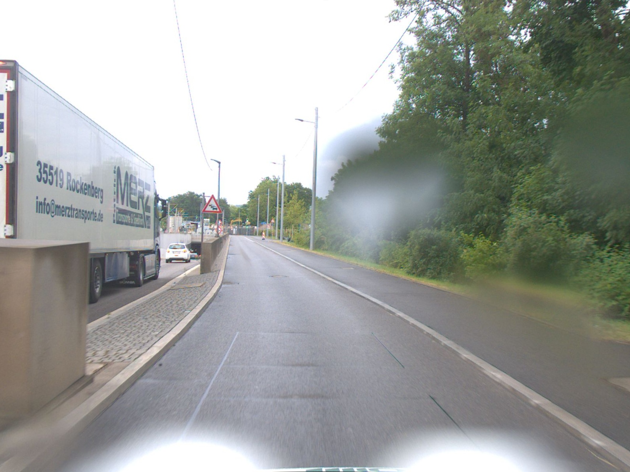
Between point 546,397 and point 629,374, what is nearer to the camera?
point 546,397

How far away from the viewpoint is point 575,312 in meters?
12.9

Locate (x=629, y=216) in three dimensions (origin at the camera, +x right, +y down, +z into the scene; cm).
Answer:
(768, -45, 1545)

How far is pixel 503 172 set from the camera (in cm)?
2552

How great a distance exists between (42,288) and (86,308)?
113 cm

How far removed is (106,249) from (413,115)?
20757 millimetres

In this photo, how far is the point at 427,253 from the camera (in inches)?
901

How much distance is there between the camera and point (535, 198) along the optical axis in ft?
61.4

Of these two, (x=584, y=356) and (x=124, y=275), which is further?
(x=124, y=275)

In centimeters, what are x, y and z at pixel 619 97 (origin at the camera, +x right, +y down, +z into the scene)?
(895, -387, 1852)

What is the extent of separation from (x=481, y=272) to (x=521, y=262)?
4032mm

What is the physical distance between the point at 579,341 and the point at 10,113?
8866 mm

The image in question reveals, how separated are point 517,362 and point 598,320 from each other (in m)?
4.51

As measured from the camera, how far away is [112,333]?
9634 mm

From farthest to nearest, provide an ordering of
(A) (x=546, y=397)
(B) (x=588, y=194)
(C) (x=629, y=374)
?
(B) (x=588, y=194)
(C) (x=629, y=374)
(A) (x=546, y=397)

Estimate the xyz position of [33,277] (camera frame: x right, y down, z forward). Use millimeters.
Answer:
(-2127, 298, 4830)

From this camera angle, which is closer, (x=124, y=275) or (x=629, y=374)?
(x=629, y=374)

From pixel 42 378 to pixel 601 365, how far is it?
6.00 m

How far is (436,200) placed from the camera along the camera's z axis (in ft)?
99.7

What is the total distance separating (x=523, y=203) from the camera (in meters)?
20.1

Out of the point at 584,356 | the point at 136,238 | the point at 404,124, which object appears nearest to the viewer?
the point at 584,356

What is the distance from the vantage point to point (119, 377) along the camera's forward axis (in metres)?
6.56

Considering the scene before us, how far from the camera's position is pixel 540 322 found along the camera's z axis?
11014 mm
